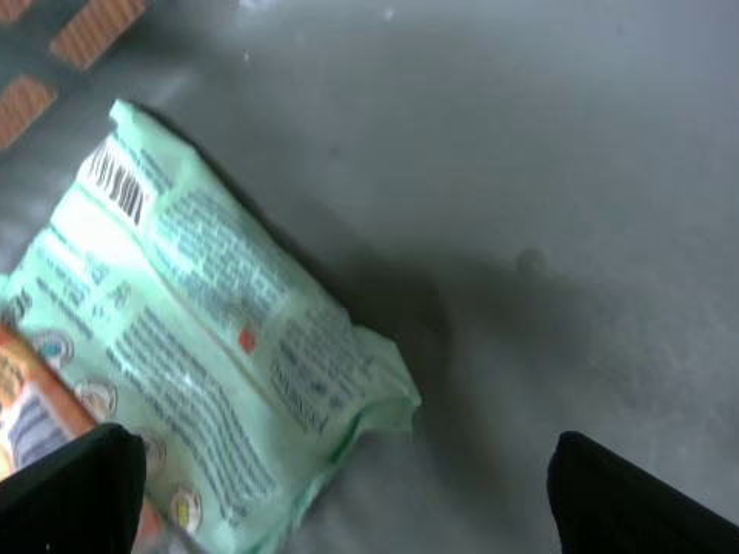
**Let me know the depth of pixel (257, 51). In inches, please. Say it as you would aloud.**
Six inches.

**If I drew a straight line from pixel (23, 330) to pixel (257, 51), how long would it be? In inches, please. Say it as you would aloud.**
Four inches.

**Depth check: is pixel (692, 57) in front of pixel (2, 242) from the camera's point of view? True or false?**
True.

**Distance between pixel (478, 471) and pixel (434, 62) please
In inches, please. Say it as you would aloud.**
Five inches.

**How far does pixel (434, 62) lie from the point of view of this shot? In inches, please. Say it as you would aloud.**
Six inches.

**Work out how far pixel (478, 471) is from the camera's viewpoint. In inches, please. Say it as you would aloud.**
Six inches.

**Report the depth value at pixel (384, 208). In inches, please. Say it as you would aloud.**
Six inches.

